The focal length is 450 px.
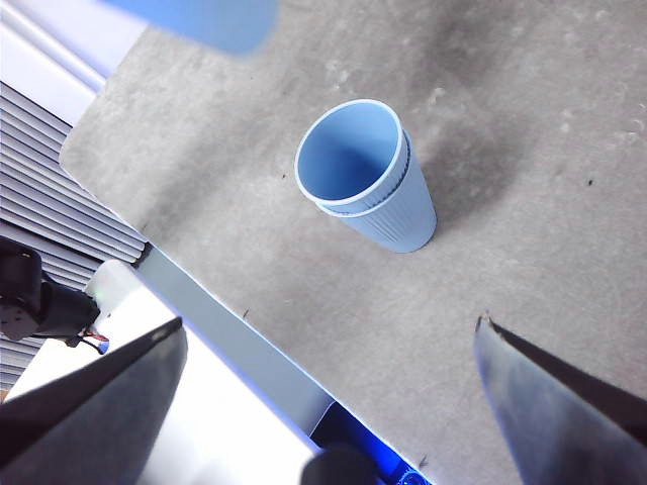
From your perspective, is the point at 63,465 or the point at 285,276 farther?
the point at 285,276

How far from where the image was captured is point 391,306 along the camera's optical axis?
15.45 inches

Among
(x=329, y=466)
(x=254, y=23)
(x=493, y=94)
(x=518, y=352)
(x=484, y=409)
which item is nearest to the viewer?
(x=518, y=352)

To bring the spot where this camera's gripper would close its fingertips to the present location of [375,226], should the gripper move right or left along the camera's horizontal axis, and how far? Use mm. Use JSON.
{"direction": "right", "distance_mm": 32}

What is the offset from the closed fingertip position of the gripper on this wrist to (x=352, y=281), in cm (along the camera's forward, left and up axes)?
(28.6, -1.9, -1.1)

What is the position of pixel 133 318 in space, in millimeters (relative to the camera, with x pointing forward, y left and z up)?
(539, 233, -92)

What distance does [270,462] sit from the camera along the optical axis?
0.39 m

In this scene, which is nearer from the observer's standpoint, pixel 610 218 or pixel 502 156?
pixel 610 218

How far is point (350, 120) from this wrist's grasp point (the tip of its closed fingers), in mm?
229

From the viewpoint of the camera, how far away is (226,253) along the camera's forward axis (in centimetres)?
50.8

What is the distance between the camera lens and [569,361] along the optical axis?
0.32 m

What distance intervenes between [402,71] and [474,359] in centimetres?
30.7

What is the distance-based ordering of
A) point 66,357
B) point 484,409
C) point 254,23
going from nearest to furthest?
point 254,23
point 484,409
point 66,357

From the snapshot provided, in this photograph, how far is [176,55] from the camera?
721 millimetres

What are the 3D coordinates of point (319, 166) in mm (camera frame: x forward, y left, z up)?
(341, 9, 56)

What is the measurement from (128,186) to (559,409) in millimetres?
654

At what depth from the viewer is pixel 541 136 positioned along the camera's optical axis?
1.268 feet

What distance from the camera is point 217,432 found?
0.43m

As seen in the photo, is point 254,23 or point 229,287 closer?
point 254,23

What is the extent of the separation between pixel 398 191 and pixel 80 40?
4.333ft

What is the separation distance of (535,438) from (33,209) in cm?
160.8

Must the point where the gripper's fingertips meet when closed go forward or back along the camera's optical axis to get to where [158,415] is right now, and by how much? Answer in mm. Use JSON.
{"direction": "back", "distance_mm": 21}

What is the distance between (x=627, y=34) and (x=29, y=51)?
54.13 inches

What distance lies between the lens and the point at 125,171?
662mm

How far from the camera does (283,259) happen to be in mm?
467

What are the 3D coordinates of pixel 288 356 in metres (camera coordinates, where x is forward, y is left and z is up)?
(0.422, 0.040, -0.107)

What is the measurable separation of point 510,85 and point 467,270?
18.0 cm
